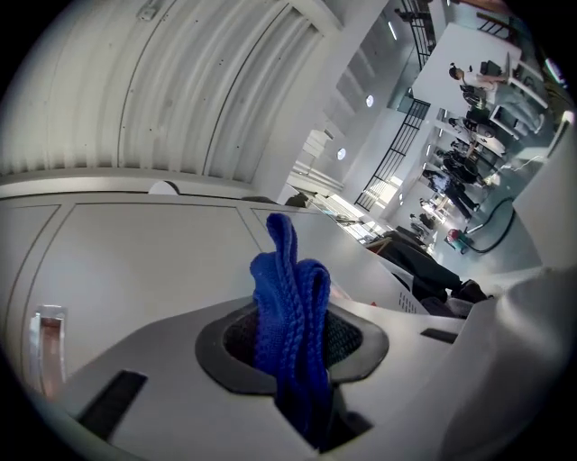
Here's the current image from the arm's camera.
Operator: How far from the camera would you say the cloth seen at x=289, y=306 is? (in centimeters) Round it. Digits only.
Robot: 7
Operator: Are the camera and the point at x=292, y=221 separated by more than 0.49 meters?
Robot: no
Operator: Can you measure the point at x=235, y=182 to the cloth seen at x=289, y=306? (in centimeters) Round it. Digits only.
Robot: 140
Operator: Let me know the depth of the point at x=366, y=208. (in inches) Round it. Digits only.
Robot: 232
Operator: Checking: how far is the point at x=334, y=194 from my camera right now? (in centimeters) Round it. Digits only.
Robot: 613
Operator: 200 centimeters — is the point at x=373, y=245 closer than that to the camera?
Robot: yes
